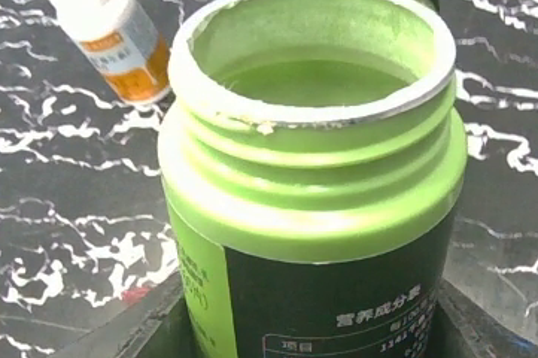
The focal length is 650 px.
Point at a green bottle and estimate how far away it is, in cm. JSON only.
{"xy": [312, 129], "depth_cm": 7.9}
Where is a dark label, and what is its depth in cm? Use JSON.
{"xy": [334, 318], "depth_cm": 9.7}
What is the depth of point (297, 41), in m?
0.11
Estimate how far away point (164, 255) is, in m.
0.41
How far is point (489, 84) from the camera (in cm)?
40.8
